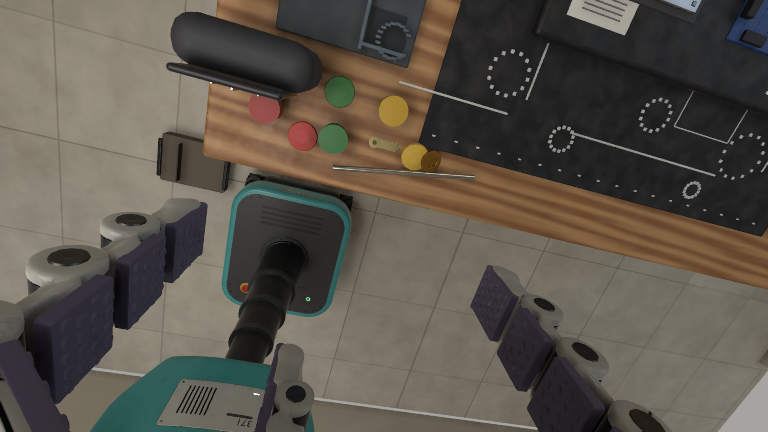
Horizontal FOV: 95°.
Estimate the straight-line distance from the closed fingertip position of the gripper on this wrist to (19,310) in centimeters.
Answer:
9.8

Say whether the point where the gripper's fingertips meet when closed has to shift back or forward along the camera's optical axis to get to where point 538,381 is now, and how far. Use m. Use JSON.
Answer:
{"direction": "back", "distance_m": 0.033}

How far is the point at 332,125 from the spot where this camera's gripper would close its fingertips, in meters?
0.639

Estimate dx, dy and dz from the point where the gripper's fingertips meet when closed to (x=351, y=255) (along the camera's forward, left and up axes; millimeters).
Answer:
(1594, 147, -178)

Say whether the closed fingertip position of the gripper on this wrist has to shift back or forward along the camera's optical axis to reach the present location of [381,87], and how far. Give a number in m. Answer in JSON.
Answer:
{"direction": "forward", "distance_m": 0.623}

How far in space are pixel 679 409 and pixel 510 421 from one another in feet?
3.807

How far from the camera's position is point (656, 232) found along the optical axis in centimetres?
96.1

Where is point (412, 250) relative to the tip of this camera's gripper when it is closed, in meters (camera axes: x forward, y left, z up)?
(1.610, -0.156, -0.154)

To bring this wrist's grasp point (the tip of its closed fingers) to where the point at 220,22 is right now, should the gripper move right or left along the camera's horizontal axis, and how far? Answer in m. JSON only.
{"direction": "left", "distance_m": 0.231}

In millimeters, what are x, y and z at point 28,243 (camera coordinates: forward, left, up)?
(1593, 1610, -125)

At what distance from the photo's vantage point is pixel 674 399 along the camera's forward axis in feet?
7.566

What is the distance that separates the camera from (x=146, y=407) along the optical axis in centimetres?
65.0

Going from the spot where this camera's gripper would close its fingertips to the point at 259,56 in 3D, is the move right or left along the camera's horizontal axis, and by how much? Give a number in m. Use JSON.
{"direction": "left", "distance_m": 0.175}

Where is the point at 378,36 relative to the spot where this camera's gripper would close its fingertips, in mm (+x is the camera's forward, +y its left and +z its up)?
(560, -3, 379)

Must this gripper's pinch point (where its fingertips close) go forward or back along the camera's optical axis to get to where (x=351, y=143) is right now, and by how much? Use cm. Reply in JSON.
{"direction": "forward", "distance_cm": 66.2}

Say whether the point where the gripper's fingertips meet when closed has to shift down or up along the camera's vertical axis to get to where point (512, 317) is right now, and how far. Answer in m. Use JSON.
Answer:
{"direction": "down", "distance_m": 0.021}

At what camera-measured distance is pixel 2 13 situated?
127.7 cm

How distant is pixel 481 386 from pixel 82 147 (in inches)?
93.01

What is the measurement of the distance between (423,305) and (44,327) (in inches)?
74.51

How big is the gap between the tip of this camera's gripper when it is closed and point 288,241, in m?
1.328
